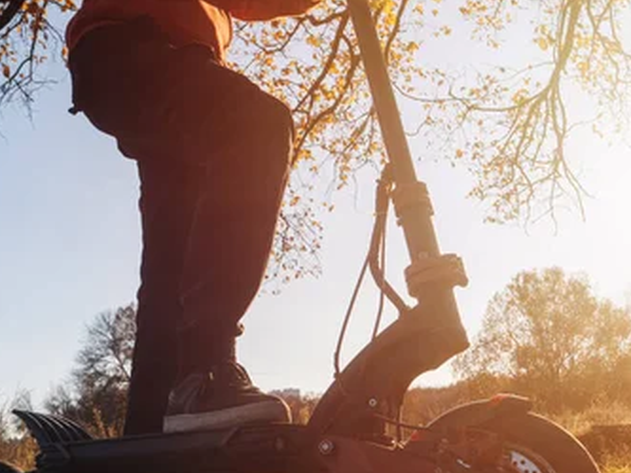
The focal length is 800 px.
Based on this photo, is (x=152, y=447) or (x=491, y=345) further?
(x=491, y=345)

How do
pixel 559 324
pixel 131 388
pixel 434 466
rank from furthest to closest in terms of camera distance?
1. pixel 559 324
2. pixel 131 388
3. pixel 434 466

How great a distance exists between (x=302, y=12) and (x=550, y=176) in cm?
869

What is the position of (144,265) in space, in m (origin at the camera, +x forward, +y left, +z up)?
(3.19, 0.69, -0.12)

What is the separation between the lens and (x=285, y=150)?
2.54 metres

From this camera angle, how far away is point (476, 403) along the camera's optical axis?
204cm

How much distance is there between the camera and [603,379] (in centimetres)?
2677

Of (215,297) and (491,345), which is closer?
(215,297)

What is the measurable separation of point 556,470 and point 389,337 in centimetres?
57

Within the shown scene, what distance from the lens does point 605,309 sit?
4244 centimetres

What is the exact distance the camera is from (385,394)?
224 centimetres

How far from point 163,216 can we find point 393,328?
3.99 ft

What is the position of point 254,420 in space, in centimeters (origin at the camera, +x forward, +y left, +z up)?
(219, 17, -52)

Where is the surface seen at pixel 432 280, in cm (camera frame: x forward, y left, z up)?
(225, -32, -13)

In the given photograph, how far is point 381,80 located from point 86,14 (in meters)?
1.03

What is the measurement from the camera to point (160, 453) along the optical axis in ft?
7.62

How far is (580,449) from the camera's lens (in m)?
1.96

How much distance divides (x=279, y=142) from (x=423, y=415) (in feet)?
51.3

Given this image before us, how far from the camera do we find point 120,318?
121 ft

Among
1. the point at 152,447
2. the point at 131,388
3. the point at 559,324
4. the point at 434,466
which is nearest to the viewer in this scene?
the point at 434,466

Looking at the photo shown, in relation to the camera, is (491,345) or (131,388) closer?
(131,388)

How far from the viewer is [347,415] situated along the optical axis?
221 centimetres

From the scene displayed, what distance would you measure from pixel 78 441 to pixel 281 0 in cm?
179
